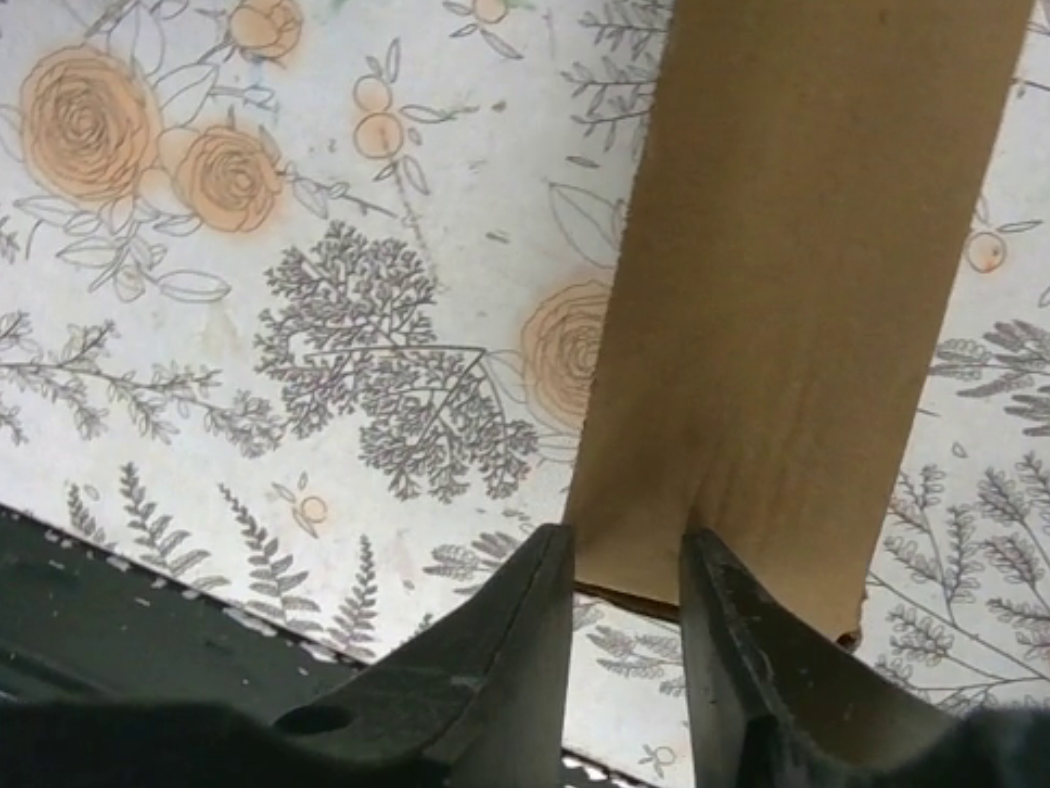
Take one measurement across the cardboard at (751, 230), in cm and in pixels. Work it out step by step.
Physical span ≈ 5.1 cm
Edge pixels: (633, 204), (953, 275)
Apparent span = sqrt((953 - 633)^2 + (275 - 204)^2) = 328 px
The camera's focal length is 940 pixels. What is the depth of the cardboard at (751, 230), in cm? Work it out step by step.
Distance from the camera = focal length * physical span / apparent span = 940 * 5.1 / 328 = 14.6 cm
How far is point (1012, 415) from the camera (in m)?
0.23
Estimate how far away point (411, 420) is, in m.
0.25
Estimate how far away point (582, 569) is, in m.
0.15
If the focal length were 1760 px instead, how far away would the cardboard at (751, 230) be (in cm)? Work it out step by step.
Distance from the camera = focal length * physical span / apparent span = 1760 * 5.1 / 328 = 27.4 cm
